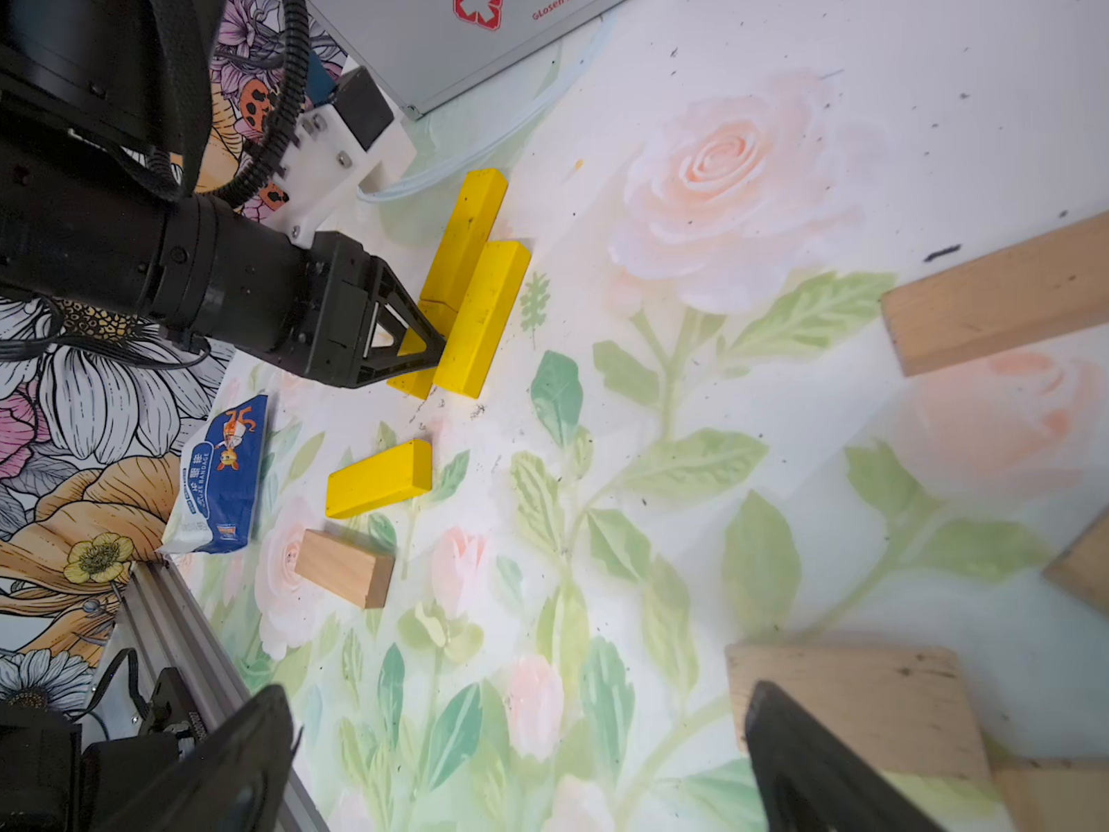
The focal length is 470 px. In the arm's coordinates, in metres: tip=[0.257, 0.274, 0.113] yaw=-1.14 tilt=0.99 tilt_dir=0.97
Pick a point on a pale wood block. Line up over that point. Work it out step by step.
Pale wood block: at (886, 697)
Going straight down, the gripper lands at: (695, 660)
Gap right in the image ~ 0.057 m
Gap up in the image ~ -0.005 m
Image right, in the arm's axes = (cos(yaw), sin(yaw)) = (cos(-1.14), sin(-1.14)) = (0.418, -0.909)
Image up, in the arm's axes = (-sin(yaw), cos(yaw)) = (0.909, 0.418)
Move = gap right * image right + gap up * image up = 0.057 * (0.418, -0.909) + (-0.005) * (0.909, 0.418) = (0.019, -0.054) m
New position = tip + move = (0.257, 0.274) + (0.019, -0.054) = (0.276, 0.220) m
Distance to move = sqrt(0.019**2 + (-0.054)**2) = 0.057 m
Lined up before the move (within 0.02 m)? 0.057 >= 0.02, so no
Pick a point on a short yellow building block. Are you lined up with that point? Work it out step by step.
Short yellow building block: at (387, 478)
Going straight down, the gripper lands at: (695, 660)
Gap right in the image ~ -0.177 m
Gap up in the image ~ 0.089 m
Image right, in the arm's axes = (cos(yaw), sin(yaw)) = (cos(-1.14), sin(-1.14)) = (0.418, -0.909)
Image up, in the arm's axes = (-sin(yaw), cos(yaw)) = (0.909, 0.418)
Move = gap right * image right + gap up * image up = -0.177 * (0.418, -0.909) + 0.089 * (0.909, 0.418) = (0.007, 0.198) m
New position = tip + move = (0.257, 0.274) + (0.007, 0.198) = (0.264, 0.472) m
Distance to move = sqrt(0.007**2 + 0.198**2) = 0.198 m
Lined up (within 0.02 m)? 0.198 >= 0.02, so no
